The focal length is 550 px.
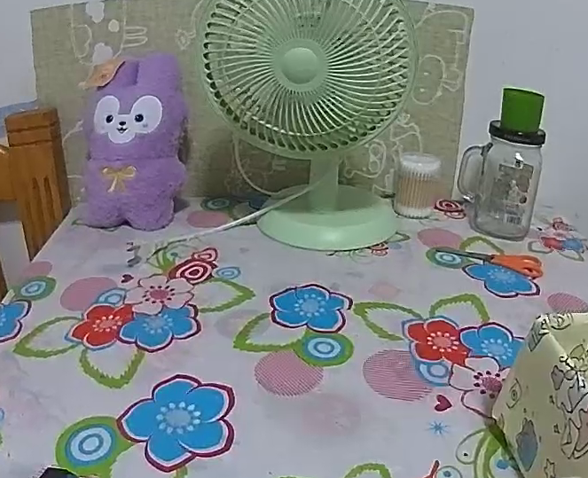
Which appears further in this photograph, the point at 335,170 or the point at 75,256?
the point at 335,170

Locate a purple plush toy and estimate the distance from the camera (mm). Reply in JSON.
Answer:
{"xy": [133, 143], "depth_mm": 631}

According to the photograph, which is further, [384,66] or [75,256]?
[75,256]

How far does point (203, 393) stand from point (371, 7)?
1.207ft

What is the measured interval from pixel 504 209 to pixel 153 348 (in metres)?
0.447

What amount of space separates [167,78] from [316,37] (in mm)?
250

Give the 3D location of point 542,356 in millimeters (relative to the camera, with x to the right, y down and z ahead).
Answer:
(148, 67, 295)

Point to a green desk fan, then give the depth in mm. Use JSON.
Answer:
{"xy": [309, 90], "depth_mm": 503}

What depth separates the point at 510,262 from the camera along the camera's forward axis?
600mm

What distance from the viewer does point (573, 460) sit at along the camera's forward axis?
0.816ft

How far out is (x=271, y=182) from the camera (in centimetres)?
76.6

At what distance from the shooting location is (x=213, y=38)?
514 millimetres

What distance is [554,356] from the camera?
28.1 cm

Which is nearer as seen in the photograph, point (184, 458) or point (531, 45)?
point (184, 458)

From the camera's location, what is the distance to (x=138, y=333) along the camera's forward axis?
462 mm

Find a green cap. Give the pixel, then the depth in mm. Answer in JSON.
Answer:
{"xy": [522, 110], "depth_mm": 599}

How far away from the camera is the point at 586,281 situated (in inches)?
22.24

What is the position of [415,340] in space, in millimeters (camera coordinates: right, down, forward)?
(105, 87, 458)

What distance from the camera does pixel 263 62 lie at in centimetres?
49.9

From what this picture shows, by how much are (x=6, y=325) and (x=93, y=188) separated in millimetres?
233
